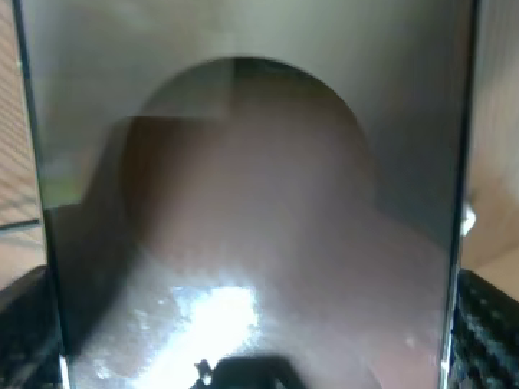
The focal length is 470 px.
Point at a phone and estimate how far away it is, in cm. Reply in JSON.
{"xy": [246, 7], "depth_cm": 7.2}
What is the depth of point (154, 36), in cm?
7.4
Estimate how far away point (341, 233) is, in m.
0.085
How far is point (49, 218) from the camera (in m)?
0.087
